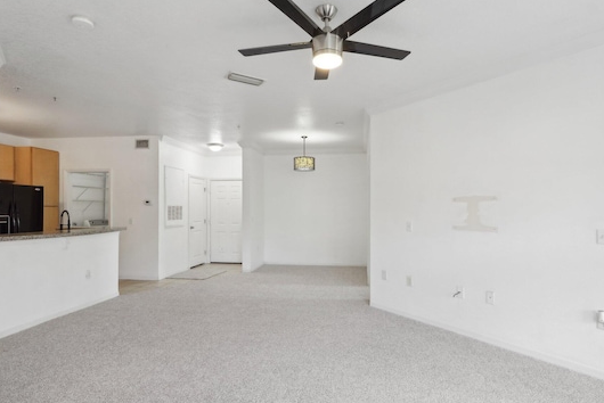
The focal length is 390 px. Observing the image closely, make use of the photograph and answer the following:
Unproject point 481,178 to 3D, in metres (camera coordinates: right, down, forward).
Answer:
(1.76, -0.23, 3.71)

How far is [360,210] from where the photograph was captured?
27.9 ft

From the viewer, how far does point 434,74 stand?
148 inches

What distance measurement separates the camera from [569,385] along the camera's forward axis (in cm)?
270

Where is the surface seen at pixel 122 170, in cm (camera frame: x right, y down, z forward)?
(-325, -58, 724)

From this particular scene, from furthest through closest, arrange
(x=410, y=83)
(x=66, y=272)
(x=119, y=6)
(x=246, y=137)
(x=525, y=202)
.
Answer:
(x=246, y=137) → (x=66, y=272) → (x=410, y=83) → (x=525, y=202) → (x=119, y=6)

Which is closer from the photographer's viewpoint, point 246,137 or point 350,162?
point 246,137

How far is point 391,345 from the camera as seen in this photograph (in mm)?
3577

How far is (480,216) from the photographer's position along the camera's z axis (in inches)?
146

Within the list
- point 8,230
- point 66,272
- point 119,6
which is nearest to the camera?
point 119,6

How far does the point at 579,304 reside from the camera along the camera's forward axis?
2929 mm

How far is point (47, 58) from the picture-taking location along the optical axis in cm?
353

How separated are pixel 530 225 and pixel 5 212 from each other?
669 cm

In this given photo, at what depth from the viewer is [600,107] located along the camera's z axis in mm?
2817

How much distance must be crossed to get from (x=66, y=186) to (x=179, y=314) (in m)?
4.22

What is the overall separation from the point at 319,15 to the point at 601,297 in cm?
289

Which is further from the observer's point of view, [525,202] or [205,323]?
[205,323]

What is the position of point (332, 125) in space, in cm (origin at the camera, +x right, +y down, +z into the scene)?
(49, -120, 610)

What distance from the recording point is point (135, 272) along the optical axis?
7.22 metres

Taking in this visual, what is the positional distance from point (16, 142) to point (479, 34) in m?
7.71

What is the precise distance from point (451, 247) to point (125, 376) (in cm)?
317

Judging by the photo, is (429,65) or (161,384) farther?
(429,65)

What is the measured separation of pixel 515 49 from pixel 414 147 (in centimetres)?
158
